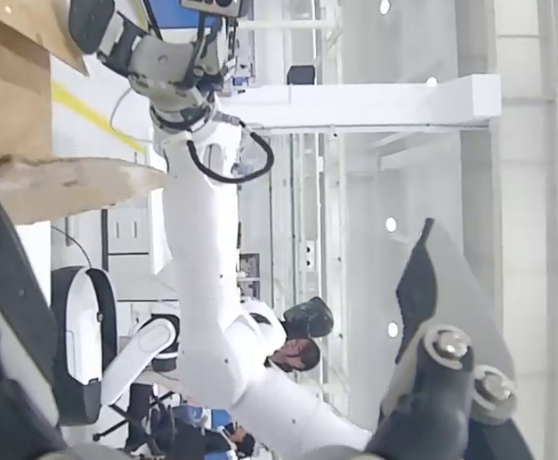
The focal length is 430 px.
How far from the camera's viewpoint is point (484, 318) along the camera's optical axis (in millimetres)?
97

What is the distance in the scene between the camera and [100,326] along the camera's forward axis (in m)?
2.04

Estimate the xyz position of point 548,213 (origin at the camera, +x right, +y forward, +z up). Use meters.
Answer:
(3.067, 5.286, 0.190)

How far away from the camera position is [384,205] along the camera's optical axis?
714.5cm

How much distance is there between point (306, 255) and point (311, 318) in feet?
16.97

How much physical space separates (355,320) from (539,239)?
9.359ft

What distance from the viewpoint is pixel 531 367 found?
5.49 m

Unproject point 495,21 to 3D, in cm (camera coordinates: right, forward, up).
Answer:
(242.9, 496.6, 234.9)

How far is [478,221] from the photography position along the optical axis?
5756 millimetres

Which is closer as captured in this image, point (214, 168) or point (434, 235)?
point (434, 235)

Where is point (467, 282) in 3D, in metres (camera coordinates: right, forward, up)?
(0.043, 0.105, -0.012)

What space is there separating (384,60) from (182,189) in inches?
266.60

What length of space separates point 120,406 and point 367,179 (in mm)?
5592

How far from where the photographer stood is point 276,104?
602.1 centimetres

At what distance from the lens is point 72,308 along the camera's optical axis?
1726 millimetres

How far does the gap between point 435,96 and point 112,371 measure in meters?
5.10

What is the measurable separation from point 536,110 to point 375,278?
10.548ft

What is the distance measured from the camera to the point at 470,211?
5853 millimetres

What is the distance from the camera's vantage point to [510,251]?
529.2 centimetres
